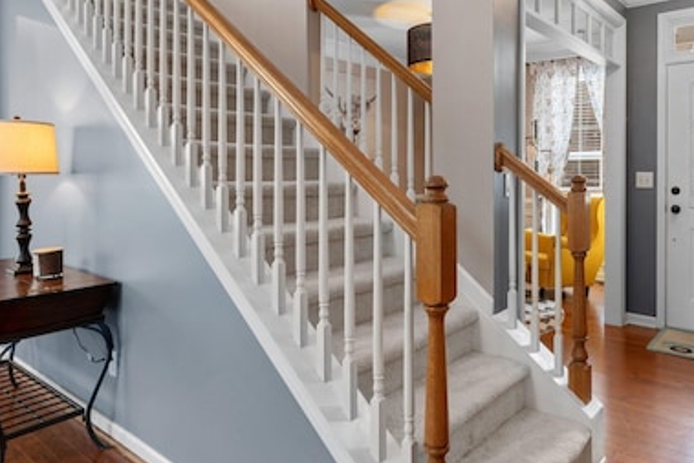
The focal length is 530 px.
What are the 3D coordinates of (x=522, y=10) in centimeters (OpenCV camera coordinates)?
(88, -110, 245)

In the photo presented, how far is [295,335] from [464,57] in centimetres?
147

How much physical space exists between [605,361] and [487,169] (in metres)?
1.78

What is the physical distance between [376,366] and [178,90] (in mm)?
1357

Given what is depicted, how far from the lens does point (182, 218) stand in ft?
6.81

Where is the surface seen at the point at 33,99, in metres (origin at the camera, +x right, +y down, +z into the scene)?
(-1.78, -0.78, 3.21)

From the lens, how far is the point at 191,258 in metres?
2.07

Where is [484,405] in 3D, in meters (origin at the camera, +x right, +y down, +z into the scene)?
(0.53, 0.65, 2.05)

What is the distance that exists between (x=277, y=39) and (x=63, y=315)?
1914 millimetres

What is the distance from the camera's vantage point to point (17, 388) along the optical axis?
310 cm

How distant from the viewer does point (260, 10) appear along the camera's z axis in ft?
11.0

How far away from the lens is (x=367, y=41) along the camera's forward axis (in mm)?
3041

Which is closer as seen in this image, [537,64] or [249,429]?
[249,429]

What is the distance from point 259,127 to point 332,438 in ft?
3.40

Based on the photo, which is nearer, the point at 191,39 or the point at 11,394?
the point at 191,39

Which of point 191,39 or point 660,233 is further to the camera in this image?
point 660,233

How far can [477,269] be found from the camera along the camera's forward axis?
251cm

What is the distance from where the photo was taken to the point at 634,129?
3855 mm

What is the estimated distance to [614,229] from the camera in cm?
396

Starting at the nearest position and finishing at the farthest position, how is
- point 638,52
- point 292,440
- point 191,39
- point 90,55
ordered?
1. point 292,440
2. point 191,39
3. point 90,55
4. point 638,52

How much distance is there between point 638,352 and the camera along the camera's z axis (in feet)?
11.3

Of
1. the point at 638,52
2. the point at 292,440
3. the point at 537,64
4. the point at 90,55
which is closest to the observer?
the point at 292,440

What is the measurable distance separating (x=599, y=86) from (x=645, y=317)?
9.76 ft
